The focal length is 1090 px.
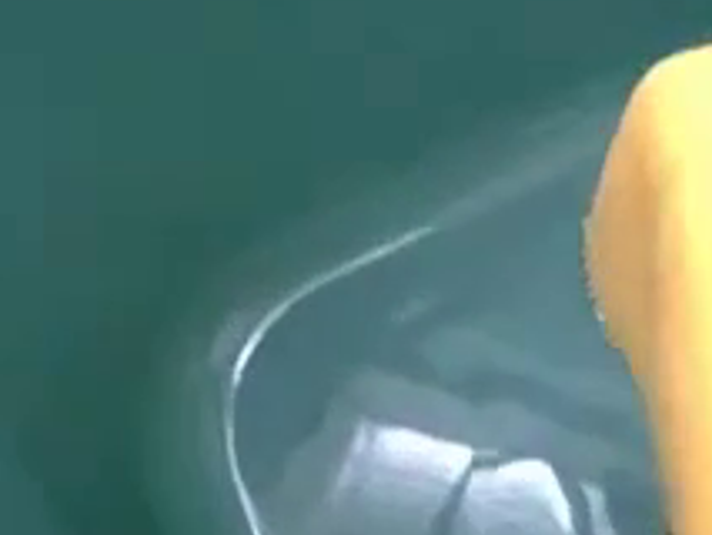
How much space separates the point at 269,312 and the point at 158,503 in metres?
0.04

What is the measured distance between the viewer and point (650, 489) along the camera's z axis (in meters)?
0.18

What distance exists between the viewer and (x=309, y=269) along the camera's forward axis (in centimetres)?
21.2

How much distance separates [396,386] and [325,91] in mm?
53

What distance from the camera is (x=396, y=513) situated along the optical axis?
0.19 metres

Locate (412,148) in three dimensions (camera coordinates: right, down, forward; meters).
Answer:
(0.011, -0.022, 0.208)

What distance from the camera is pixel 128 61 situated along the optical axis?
173 millimetres

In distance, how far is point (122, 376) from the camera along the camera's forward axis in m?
0.20

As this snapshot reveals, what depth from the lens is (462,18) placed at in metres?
0.19

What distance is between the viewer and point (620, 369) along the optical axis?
194 millimetres

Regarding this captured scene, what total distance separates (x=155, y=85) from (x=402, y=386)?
0.213 feet

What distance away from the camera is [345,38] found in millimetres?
185

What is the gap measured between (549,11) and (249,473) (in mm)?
97

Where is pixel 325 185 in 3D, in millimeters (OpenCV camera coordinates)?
(-4, -14, 206)

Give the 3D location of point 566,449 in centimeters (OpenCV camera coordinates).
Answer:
(3.7, 3.2, 19.1)

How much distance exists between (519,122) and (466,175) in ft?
0.05

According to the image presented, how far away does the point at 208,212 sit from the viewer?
0.653 ft
